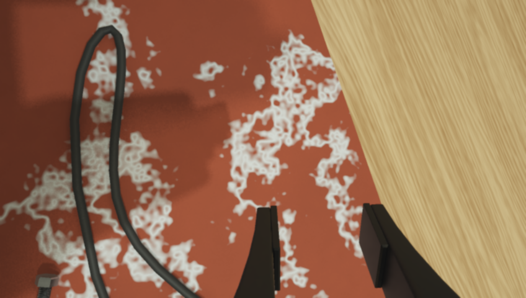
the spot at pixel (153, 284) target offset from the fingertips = Left: 7.6 cm; down: 9.0 cm; forward: 6.4 cm
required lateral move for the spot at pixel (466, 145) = Right
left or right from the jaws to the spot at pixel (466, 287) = Right
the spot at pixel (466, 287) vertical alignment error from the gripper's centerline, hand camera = Down: 13.0 cm
